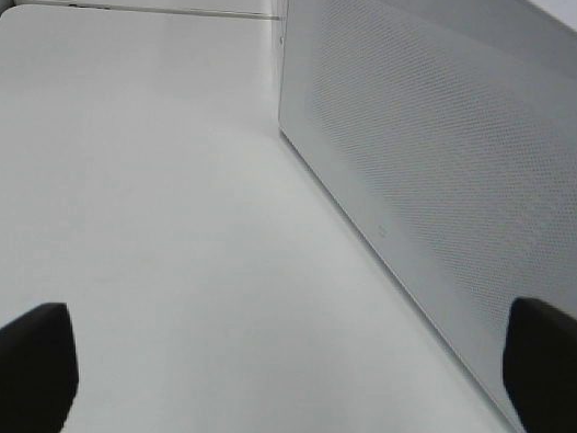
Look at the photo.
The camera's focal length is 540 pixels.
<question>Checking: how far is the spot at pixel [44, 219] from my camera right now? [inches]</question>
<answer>18 inches</answer>
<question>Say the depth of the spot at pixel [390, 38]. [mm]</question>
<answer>330 millimeters</answer>
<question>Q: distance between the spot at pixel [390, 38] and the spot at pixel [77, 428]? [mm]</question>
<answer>312 millimeters</answer>
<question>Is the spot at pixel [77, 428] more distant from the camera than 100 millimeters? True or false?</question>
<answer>true</answer>
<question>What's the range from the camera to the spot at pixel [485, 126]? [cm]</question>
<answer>28 centimeters</answer>
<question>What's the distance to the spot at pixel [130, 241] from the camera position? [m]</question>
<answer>0.45 meters</answer>
